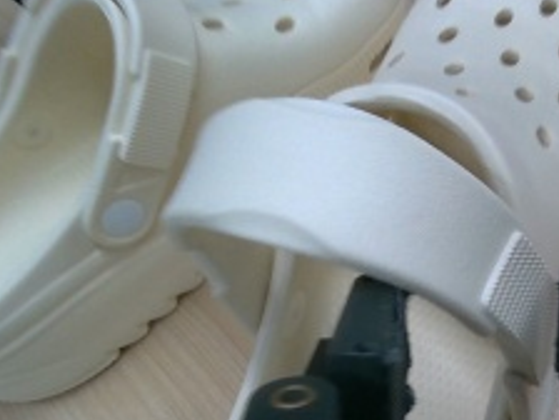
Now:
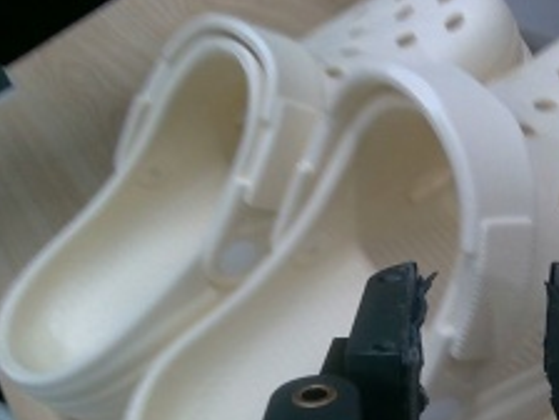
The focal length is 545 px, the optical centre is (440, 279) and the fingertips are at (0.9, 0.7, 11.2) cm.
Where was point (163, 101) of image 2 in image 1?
[31, 54]
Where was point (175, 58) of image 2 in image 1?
[38, 9]
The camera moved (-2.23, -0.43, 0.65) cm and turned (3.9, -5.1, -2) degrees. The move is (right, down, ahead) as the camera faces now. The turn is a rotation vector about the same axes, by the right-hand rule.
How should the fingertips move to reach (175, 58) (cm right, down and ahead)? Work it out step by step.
Match in image 1: (38, 9)
Lens distortion: small
With the camera's turn undone = (38, 9) rotated by (-3.9, 5.1, 2) degrees = (127, 56)
Disparity in x = 127 - 175 = -48 px
Pixels from centre = 127 - 440 = -313 px
Depth = (focal length * move right - pixels from centre * move ahead) / disparity = (545 * (-2.23) - (-313) * 0.65) / (-48) = (-1215.35 - (-203.45)) / (-48) = -1011.9 / (-48) = 21.1 cm
Right of the camera = (x - centre x) * depth / focal length = (175 - 440) * 21.1 / 545 = -10.3 cm
Down from the camera = (y - centre y) * depth / focal length = (58 - 279) * 21.1 / 545 = -8.6 cm
Offset = (right, down, depth) - fingertips = (-10.3, -8.6, 21.1) - (0.9, 0.7, 11.2) = (-11.2, -9.3, 9.9) cm
Between the fingers? no
